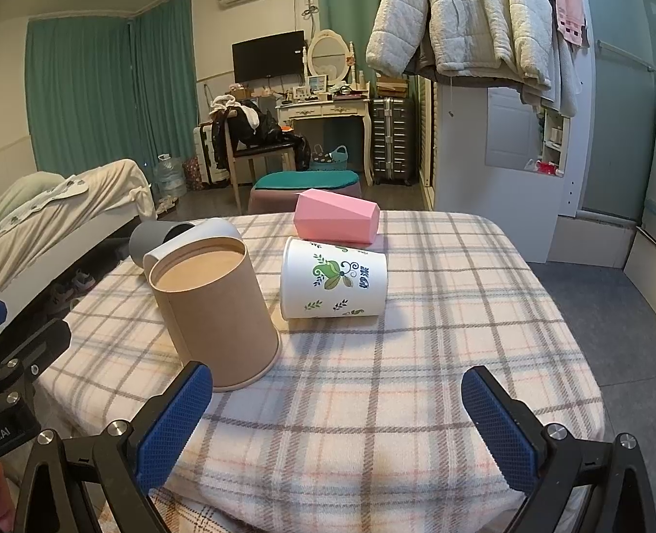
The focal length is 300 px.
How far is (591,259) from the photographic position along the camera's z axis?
1121 mm

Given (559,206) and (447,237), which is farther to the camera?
(559,206)

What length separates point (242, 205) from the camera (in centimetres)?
214.5

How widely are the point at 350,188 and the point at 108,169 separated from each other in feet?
4.746

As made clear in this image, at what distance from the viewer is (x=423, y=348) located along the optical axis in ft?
0.723

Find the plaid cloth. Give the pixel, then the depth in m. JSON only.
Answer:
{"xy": [387, 390], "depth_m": 0.190}

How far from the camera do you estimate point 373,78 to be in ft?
7.138

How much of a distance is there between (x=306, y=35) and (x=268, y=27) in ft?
1.321

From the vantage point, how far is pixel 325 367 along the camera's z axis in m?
0.214

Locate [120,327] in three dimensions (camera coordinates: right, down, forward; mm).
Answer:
(-230, 64, 270)

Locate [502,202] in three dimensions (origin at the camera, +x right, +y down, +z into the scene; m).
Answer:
(0.744, -0.281, 1.113)

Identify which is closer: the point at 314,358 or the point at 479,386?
the point at 479,386

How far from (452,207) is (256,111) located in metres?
1.400

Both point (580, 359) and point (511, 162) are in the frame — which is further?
point (511, 162)

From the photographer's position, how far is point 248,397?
194 mm

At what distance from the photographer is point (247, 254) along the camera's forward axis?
194 mm

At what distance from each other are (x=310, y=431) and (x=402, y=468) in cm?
6.2

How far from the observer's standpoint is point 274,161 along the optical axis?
262.2 centimetres
